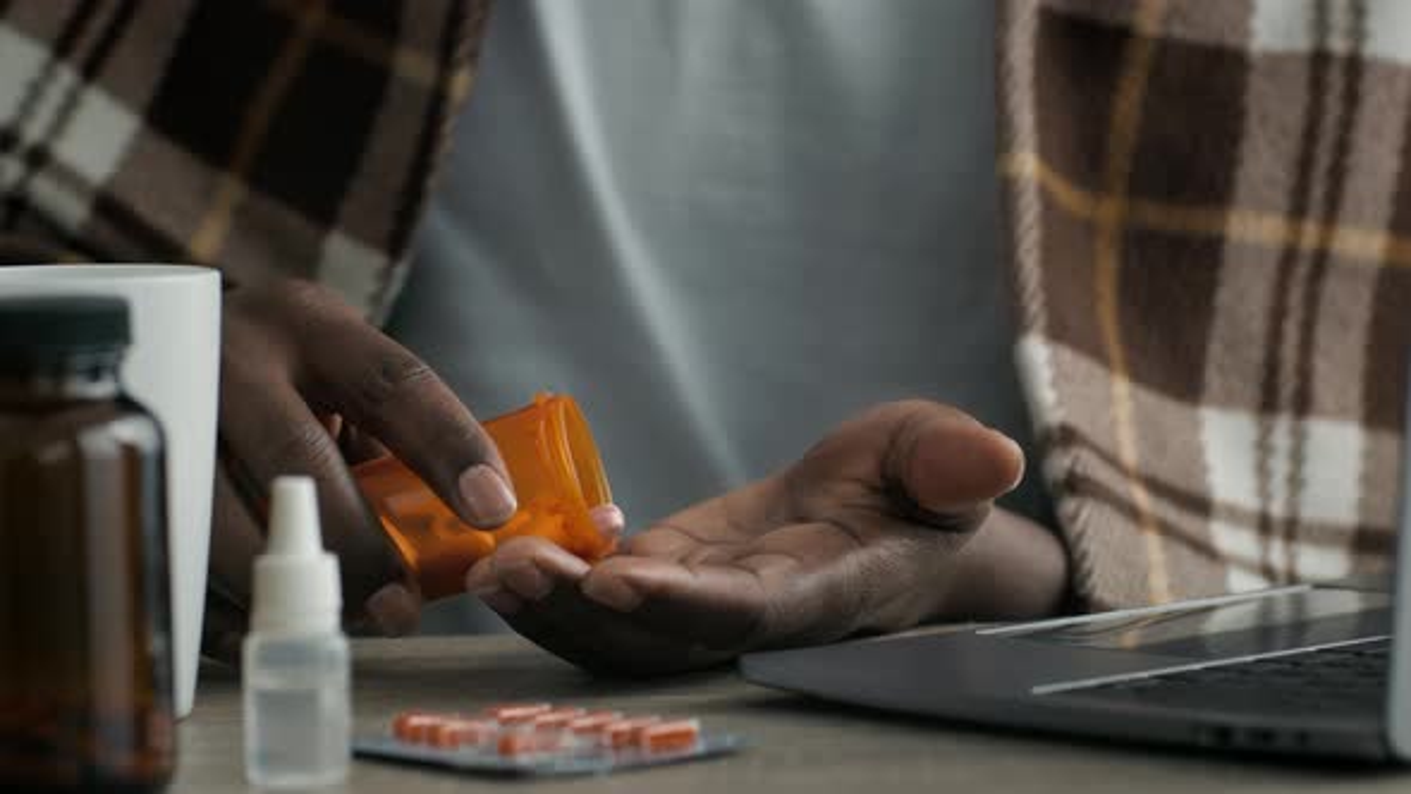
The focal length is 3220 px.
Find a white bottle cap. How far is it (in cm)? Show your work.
Pixel: (295, 567)
Edge pixels: (292, 477), (297, 632)
Size in pixels = √((297 - 292)² + (632 - 477)²) = 155 px
True size ≈ 3.2 cm
Depth = focal length × true size / size in pixels = 3220 × 3.2 / 155 = 66.5 cm
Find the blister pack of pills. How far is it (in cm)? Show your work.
Pixel: (541, 742)
Edge pixels: (355, 742), (737, 742)
Size in pixels = 737 - 355 = 382 px
True size ≈ 8.5 cm
Depth = focal length × true size / size in pixels = 3220 × 8.5 / 382 = 71.6 cm
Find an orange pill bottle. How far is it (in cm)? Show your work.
Pixel: (539, 491)
Edge pixels: (388, 536), (601, 460)
Size in pixels = √((601 - 388)² + (536 - 460)²) = 226 px
True size ≈ 6.0 cm
Depth = focal length × true size / size in pixels = 3220 × 6.0 / 226 = 85.5 cm
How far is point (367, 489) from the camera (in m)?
0.860
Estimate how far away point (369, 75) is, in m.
1.132
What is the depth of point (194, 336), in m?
0.739
